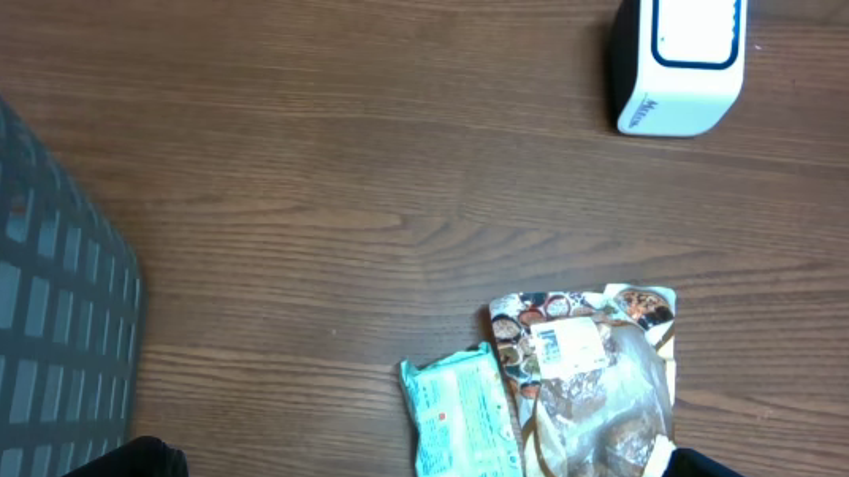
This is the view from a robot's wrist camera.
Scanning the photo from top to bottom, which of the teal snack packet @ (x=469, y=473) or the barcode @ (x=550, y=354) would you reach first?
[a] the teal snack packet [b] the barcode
b
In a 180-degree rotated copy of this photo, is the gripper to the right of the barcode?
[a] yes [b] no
a
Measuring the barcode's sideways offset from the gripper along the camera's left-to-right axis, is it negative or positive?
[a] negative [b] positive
b
